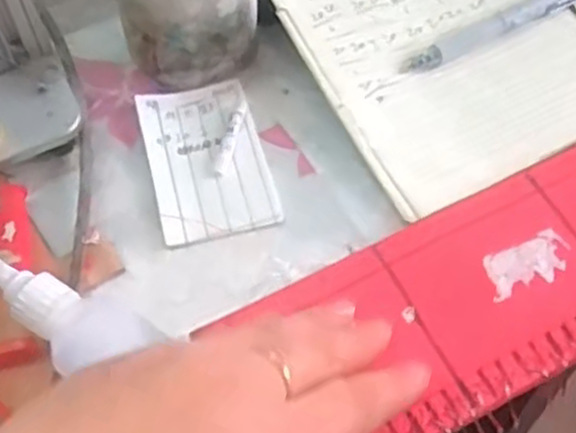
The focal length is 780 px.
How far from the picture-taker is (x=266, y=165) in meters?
0.366

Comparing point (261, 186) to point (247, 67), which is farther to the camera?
point (247, 67)

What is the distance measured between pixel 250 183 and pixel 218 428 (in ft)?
0.526

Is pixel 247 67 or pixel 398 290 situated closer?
pixel 398 290

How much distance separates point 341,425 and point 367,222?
0.124 meters

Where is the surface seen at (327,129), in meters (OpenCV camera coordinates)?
(0.019, -0.043, 0.381)

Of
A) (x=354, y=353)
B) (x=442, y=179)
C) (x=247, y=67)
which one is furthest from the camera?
(x=247, y=67)

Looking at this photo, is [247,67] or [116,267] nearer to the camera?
[116,267]

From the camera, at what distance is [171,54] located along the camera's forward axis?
376 mm

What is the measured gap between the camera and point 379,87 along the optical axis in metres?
0.378

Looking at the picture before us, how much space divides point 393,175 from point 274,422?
0.158 m

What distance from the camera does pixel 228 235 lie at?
13.73 inches

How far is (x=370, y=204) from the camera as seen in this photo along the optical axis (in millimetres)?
353

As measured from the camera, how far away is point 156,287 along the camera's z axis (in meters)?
0.339

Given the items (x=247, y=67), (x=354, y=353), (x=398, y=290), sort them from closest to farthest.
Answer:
(x=354, y=353) → (x=398, y=290) → (x=247, y=67)

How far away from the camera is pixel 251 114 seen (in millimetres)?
382

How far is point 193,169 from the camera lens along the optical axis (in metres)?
0.365

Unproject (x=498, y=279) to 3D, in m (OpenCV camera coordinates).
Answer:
(0.086, 0.026, 0.320)

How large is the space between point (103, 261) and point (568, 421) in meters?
0.815

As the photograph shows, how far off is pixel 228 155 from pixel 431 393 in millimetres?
147

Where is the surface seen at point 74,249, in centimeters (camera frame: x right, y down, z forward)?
(-9.4, 1.4, 34.3)

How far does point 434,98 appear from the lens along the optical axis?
1.238ft

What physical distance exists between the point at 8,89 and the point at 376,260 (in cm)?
19.1
